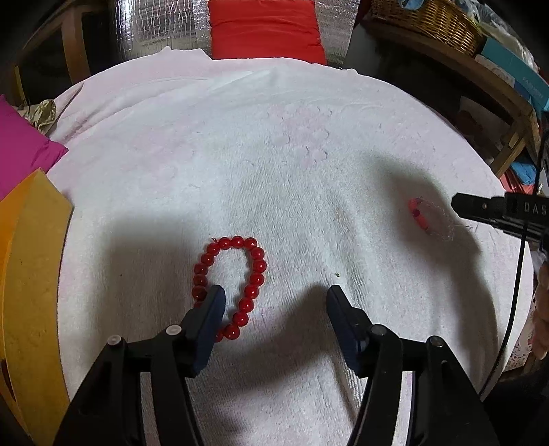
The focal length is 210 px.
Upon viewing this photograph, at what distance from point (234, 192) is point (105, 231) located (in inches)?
4.71

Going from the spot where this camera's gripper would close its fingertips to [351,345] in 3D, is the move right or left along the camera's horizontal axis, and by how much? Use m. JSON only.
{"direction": "right", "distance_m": 0.033}

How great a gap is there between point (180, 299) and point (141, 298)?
30 mm

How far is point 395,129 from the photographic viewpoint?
25.8cm

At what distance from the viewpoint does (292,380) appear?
0.10 metres

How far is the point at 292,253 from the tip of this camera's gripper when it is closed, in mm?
29

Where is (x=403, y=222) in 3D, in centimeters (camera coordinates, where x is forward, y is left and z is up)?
(16.2, -11.4, 1.2)

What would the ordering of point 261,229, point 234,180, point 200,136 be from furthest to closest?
1. point 200,136
2. point 234,180
3. point 261,229

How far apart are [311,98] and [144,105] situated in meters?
0.30

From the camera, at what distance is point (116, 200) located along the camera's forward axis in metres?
0.15

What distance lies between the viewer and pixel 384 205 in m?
0.17

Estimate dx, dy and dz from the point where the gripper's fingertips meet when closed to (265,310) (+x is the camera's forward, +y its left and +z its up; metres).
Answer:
(-0.009, 0.005, -0.010)

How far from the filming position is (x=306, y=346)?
0.11 meters

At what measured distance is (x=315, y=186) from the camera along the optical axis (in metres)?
0.17

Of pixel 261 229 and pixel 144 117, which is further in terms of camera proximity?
pixel 144 117

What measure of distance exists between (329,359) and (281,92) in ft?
1.15

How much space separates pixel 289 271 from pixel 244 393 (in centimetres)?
8.2

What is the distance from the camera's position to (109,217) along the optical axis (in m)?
0.14

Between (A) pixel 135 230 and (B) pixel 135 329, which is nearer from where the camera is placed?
(B) pixel 135 329

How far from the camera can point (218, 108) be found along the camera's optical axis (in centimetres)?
24.1

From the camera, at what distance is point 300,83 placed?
1.057 feet

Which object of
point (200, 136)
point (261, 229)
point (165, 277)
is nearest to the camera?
point (165, 277)

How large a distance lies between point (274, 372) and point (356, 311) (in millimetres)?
58

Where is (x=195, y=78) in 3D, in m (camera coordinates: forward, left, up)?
(0.322, 0.162, 0.325)

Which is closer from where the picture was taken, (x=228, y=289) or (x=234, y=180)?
(x=228, y=289)

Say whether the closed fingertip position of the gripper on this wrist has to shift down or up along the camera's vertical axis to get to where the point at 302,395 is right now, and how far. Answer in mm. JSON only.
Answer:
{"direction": "down", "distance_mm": 57}

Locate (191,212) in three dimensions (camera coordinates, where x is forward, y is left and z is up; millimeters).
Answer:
(155, 64, 18)
